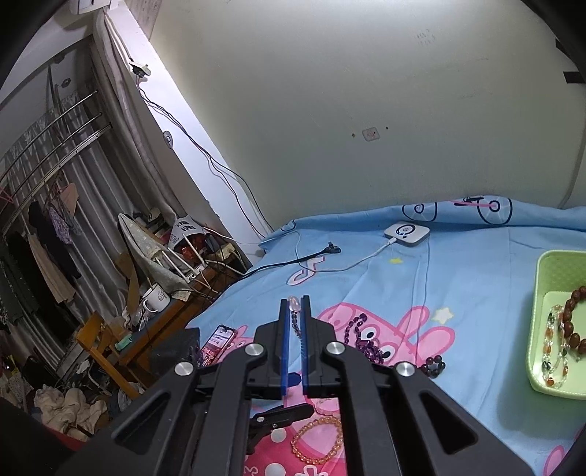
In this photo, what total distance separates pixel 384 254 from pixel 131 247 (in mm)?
847

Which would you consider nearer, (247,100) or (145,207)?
(247,100)

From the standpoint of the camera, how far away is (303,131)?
18.80 inches

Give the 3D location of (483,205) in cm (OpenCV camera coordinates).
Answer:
(32.2, -7.3, 27.5)

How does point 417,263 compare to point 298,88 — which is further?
point 298,88

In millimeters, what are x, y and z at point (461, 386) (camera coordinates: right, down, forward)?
(173, 142, 150)

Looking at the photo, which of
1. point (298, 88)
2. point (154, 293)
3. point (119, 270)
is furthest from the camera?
point (119, 270)

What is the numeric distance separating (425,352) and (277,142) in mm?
573

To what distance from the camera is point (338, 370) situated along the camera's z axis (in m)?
0.069

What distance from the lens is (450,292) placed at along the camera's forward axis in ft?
0.835

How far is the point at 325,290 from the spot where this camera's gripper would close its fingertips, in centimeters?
29.9

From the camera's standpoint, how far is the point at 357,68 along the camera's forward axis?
0.292m

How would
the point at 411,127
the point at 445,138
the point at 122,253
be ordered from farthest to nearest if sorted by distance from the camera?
the point at 122,253, the point at 411,127, the point at 445,138

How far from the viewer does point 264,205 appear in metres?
0.810

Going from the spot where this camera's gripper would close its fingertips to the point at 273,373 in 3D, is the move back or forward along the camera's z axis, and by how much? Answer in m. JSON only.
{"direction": "back", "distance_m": 0.060}

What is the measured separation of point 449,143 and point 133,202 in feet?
7.258

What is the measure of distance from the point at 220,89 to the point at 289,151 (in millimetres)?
314

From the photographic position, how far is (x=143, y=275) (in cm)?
81.5

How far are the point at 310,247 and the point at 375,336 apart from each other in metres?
0.348

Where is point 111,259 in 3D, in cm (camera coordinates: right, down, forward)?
(-158.6, 8.9, 148.8)

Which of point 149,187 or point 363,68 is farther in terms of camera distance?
point 149,187

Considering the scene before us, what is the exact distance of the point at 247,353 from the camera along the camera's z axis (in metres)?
0.074

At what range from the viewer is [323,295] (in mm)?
410

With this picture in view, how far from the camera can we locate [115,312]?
1.405 m

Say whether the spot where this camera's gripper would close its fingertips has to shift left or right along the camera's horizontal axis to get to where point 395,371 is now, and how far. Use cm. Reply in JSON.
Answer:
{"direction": "right", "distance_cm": 3.2}

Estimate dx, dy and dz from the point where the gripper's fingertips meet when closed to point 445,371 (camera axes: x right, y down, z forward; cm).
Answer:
(16.4, 9.7, 4.7)

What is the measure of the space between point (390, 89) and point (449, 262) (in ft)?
1.001
